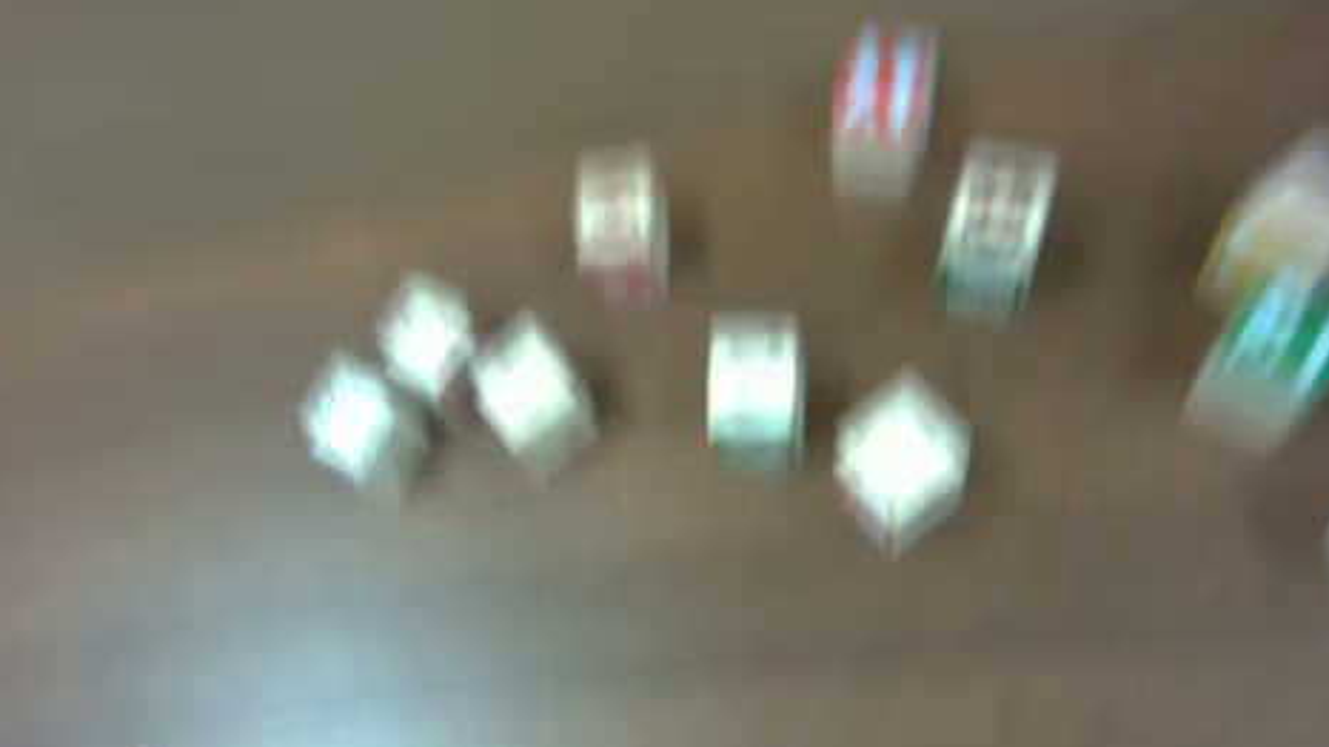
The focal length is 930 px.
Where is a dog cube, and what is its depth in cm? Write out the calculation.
Location: (757, 352)
Opposite edges: (708, 393), (802, 393)
Span in the image = 802 - 708 = 94 px
Physical span: about 3.2 cm
Depth = focal length * physical span / span in the image = 930 * 3.2 / 94 = 31.7 cm
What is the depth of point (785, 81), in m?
0.373
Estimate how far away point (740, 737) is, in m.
0.304
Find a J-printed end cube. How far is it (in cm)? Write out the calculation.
Location: (891, 69)
Opposite edges: (873, 201), (890, 28)
Span in the image = sqrt((890 - 873)^2 + (201 - 28)^2) = 174 px
Physical span: about 6.5 cm
Depth = focal length * physical span / span in the image = 930 * 6.5 / 174 = 34.7 cm
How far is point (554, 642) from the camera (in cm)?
33.3
